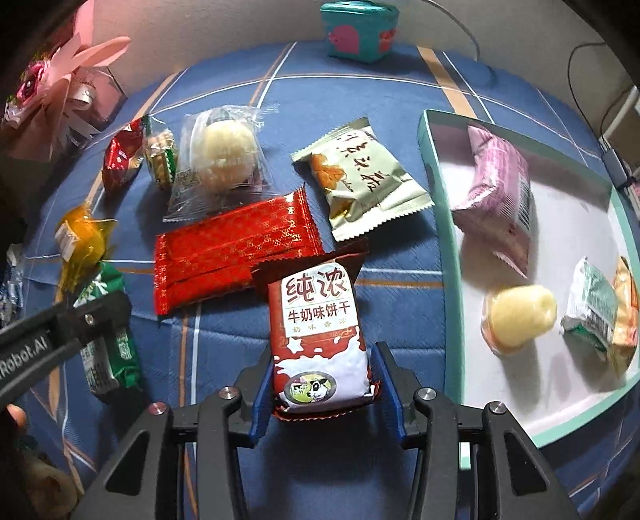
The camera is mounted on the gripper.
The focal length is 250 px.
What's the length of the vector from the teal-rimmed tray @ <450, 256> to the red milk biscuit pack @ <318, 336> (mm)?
80 mm

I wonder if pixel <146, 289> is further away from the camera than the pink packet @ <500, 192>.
yes

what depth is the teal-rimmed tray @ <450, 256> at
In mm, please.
118 mm

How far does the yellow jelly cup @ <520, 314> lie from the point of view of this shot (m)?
0.098 m

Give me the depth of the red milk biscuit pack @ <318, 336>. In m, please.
0.099 m

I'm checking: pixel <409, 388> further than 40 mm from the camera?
yes

